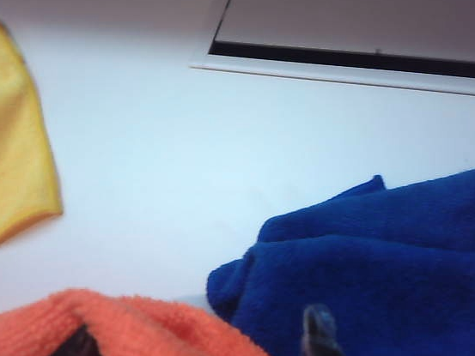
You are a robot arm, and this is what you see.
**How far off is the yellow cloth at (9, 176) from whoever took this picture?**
Depth: 24.8 cm.

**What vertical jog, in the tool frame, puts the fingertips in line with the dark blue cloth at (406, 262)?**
Shift 4.8 cm down.

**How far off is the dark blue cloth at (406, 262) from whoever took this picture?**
Depth: 18.0 cm.

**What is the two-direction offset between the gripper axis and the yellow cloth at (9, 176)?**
Shift 14.0 cm to the left and 5.1 cm down.

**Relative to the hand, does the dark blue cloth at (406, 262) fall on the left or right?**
Right, I think.

